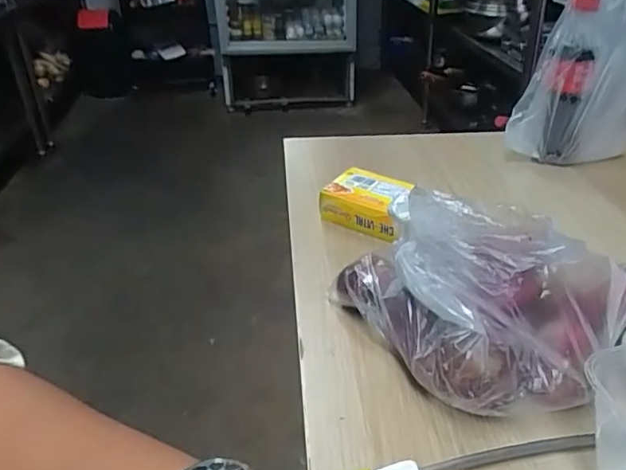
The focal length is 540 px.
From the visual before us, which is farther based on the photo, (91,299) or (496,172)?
(91,299)

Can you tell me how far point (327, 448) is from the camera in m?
0.317

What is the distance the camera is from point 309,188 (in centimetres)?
69.1

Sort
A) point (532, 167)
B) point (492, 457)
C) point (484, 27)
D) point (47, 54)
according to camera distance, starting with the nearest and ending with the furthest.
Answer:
point (492, 457), point (532, 167), point (484, 27), point (47, 54)

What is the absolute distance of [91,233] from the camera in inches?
80.99

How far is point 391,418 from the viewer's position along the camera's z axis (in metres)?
0.331

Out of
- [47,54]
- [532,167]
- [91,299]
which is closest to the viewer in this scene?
[532,167]

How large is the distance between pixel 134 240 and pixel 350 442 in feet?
5.986

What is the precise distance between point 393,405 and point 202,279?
1402mm

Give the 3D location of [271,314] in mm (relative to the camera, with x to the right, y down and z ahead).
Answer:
(-107, 213, 1503)

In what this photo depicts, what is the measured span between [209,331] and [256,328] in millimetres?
144

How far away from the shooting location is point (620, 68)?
1.771ft

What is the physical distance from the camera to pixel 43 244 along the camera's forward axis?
182.0 cm

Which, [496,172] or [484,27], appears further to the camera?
[484,27]

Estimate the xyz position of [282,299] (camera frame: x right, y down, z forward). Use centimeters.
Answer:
(-8.0, 17.4, 151.2)

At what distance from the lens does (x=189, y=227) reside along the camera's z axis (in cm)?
211.9

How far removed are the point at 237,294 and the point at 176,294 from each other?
20.0 cm

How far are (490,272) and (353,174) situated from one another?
0.250m

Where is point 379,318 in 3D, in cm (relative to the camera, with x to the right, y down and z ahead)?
(4.7, 5.8, 37.8)

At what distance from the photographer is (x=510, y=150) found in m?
0.631

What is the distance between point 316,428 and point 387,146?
0.465m

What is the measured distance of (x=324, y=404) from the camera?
340 millimetres
